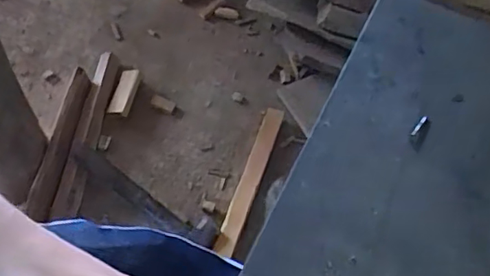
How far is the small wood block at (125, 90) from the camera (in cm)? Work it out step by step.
Endpoints: (134, 69), (117, 115)
True size ~ 11.9 cm
Size in pixels = sqrt((134 - 117)**2 + (115 - 69)**2) = 49 px
Focal length ~ 530 px
Distance from the camera = focal length * true size / size in pixels = 530 * 11.9 / 49 = 128.7 cm
